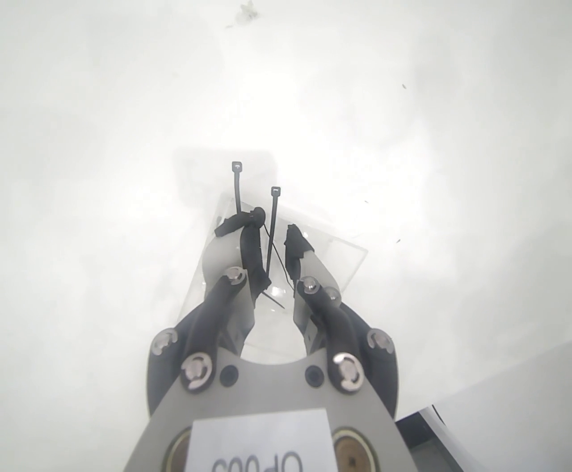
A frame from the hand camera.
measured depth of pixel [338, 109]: 0.136 m
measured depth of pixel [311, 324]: 0.083 m
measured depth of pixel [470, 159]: 0.155 m
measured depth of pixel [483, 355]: 0.223 m
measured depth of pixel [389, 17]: 0.123 m
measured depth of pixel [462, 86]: 0.139 m
